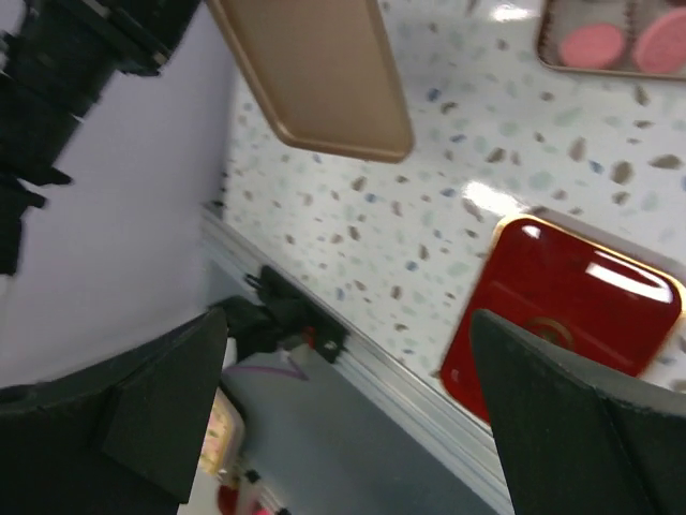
The pink round cookie @ (594, 47) sits 308 mm from the gripper's fingertips.
